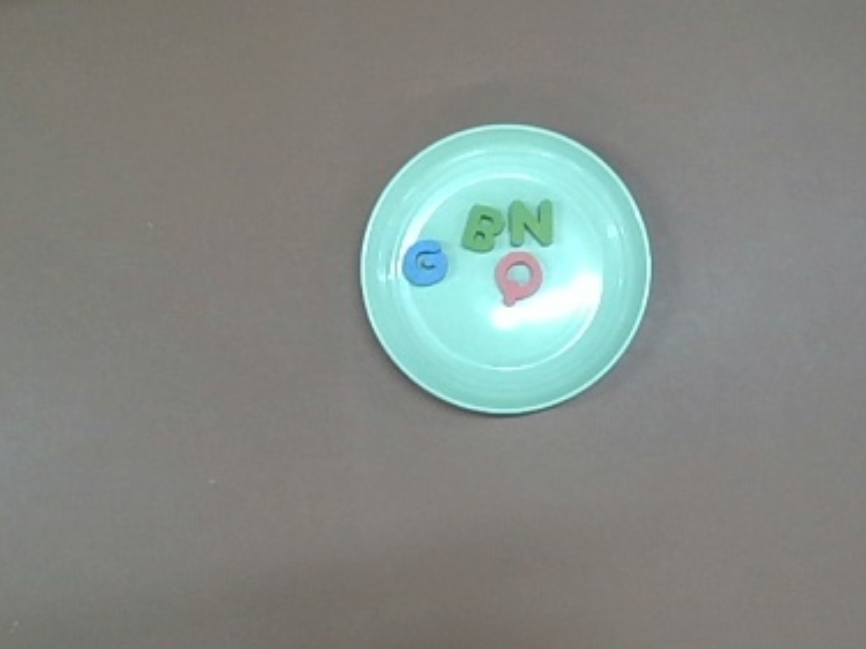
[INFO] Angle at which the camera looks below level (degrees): 80
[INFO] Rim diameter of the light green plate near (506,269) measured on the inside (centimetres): 18.3
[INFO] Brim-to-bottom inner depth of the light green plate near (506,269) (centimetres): 1.4
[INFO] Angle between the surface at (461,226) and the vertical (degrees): 89
